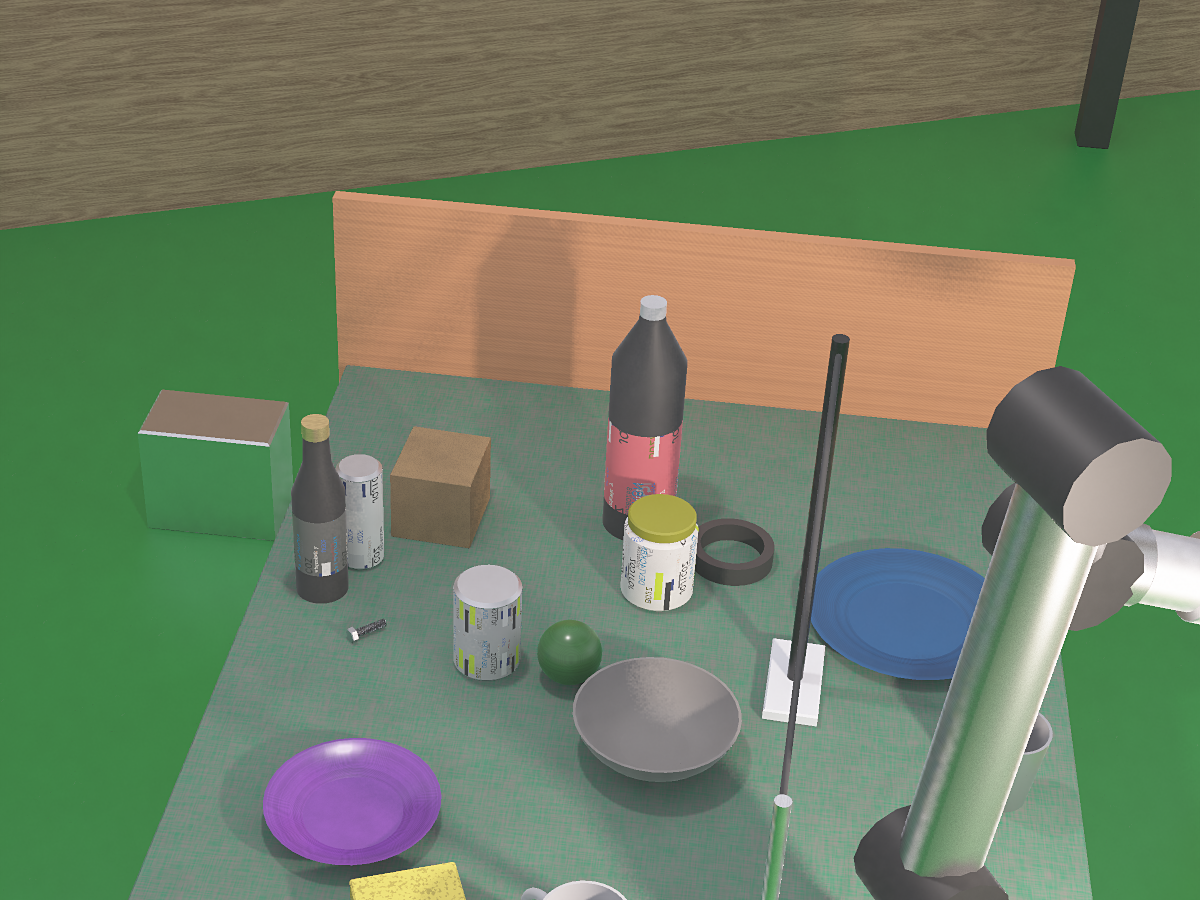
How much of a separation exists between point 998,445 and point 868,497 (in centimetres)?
97.8

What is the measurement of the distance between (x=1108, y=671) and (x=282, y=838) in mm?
1708

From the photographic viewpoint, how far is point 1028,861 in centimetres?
195.8

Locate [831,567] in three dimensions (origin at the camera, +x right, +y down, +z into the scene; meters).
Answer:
(0.273, 0.139, 2.309)

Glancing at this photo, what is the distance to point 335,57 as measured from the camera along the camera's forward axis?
4250 mm

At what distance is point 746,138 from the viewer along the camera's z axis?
15.502 feet

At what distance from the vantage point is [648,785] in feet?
6.632

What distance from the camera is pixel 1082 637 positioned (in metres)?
3.251

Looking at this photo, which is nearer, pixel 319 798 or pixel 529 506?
pixel 319 798

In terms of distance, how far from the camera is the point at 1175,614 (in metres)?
3.313

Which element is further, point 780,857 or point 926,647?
point 926,647

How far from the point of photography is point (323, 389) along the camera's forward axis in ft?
12.333

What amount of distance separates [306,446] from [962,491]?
33.58 inches

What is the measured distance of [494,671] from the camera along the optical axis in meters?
2.131

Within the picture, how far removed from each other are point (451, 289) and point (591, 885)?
1012 mm

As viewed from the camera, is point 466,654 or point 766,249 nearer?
point 466,654

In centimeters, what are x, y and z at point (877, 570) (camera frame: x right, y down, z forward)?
(32.9, 14.3, 231.9)
